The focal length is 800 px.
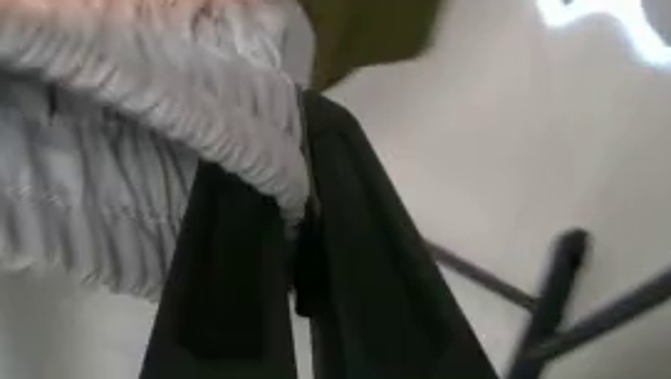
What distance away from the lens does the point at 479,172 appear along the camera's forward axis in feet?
3.996

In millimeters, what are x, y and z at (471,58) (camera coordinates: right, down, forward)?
(209, -208, 1286)

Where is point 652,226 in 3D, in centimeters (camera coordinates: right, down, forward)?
(45.2, 5.1, 123.9)

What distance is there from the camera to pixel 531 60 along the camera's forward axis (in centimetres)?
132.2

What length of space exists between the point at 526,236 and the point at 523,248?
2.0cm

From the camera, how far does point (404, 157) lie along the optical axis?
119.8 centimetres

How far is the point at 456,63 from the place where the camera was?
50.16 inches

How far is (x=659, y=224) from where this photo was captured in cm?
124.3

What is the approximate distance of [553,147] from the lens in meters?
1.262

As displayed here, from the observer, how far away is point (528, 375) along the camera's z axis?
3.512ft

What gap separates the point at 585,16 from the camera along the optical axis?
53.91 inches

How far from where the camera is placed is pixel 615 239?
4.003 ft

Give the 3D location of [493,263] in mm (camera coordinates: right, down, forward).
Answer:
(215, 101, 1163)

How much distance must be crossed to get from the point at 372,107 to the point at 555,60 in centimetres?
32.2
